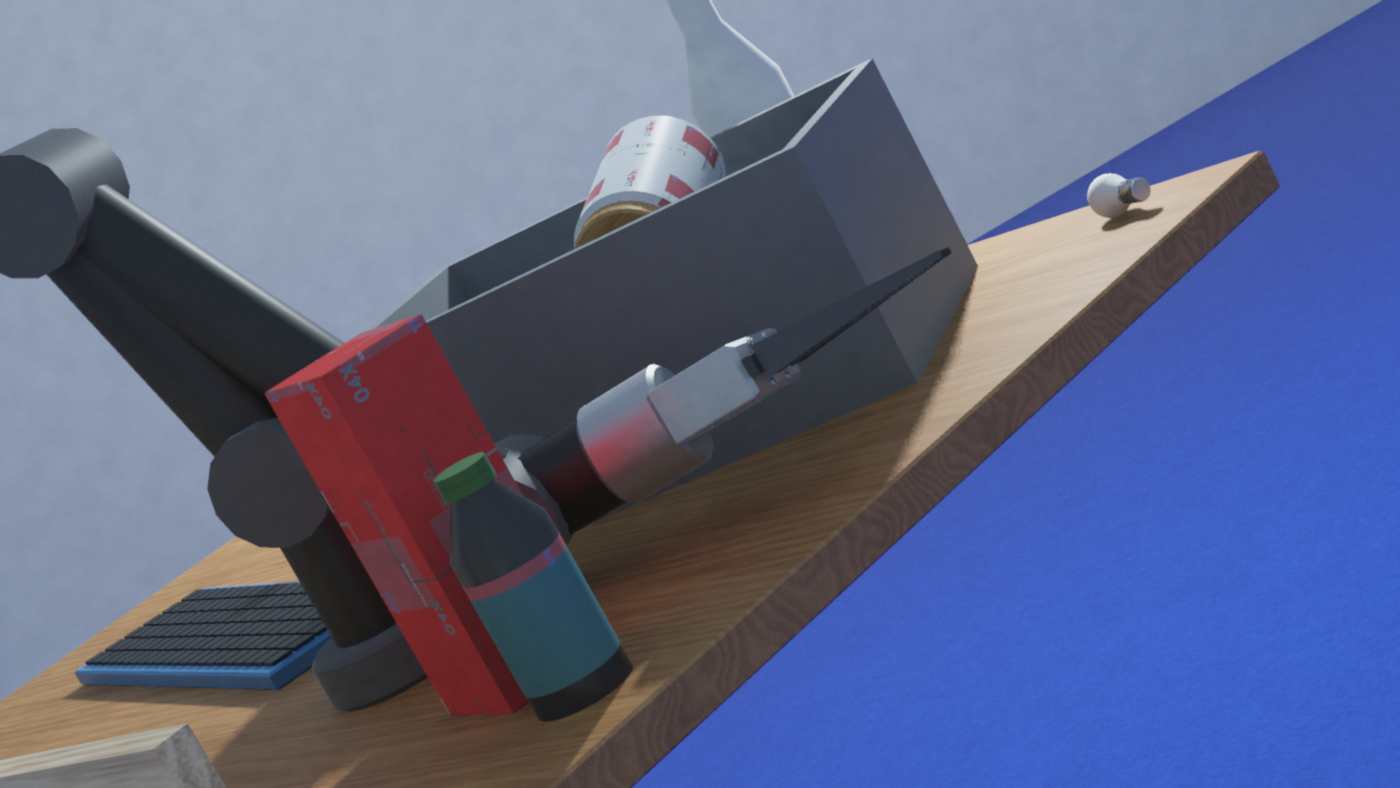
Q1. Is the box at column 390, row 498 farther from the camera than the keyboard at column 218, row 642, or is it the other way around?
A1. The keyboard.

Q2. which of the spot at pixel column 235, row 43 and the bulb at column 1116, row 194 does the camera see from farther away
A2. The spot at pixel column 235, row 43.

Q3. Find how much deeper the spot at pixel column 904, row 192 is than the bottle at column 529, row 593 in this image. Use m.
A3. Around 0.45 m.

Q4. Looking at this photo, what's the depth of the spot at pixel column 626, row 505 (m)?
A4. Around 1.68 m.

